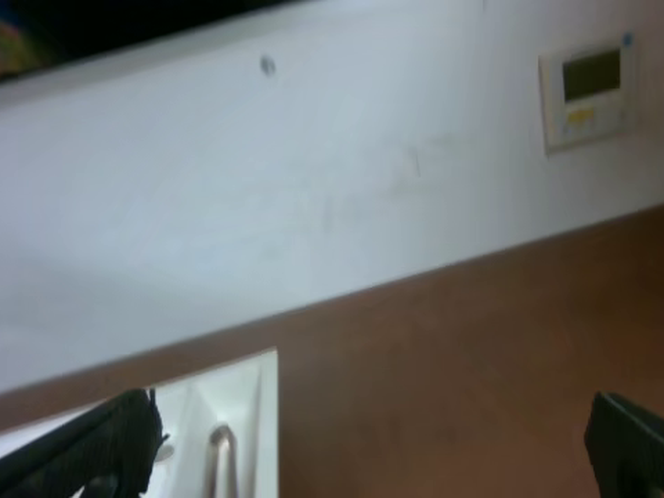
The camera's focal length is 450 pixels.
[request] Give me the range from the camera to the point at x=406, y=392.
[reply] Approximately 458 mm
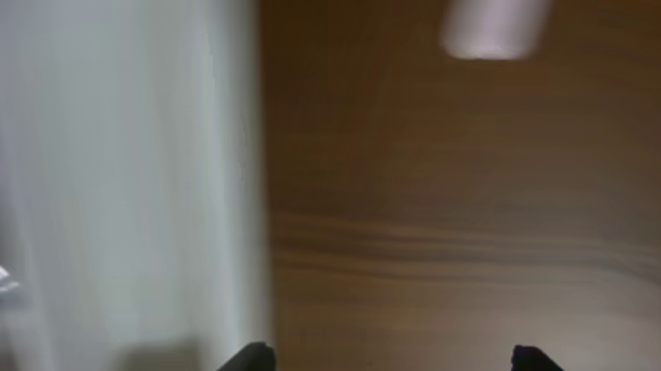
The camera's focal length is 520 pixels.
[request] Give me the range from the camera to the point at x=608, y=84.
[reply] Approximately 226 mm
